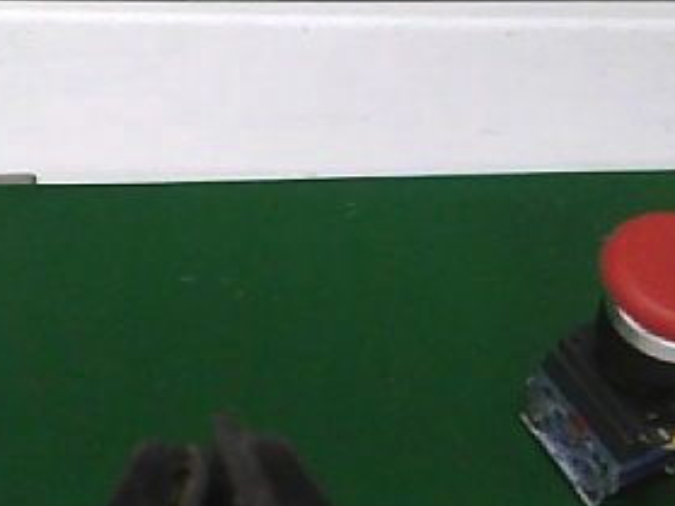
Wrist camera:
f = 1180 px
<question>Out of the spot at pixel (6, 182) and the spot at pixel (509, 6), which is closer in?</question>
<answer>The spot at pixel (6, 182)</answer>
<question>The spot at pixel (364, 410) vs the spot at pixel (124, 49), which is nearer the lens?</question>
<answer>The spot at pixel (364, 410)</answer>
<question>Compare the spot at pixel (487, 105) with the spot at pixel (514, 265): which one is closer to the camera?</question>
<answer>The spot at pixel (514, 265)</answer>
